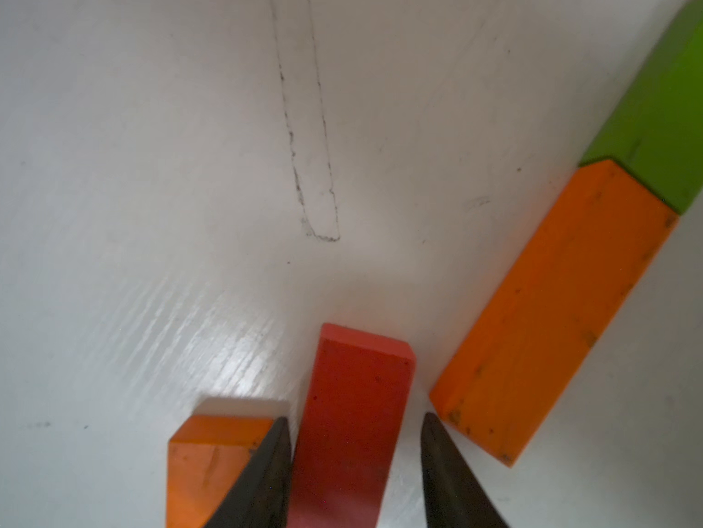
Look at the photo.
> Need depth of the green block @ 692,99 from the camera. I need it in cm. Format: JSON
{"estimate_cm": 8.8}
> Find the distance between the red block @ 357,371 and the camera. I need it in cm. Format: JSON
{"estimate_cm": 8.6}
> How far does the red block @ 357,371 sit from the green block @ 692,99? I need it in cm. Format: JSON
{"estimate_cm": 11.9}
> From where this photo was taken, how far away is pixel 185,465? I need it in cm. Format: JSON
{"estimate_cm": 8.7}
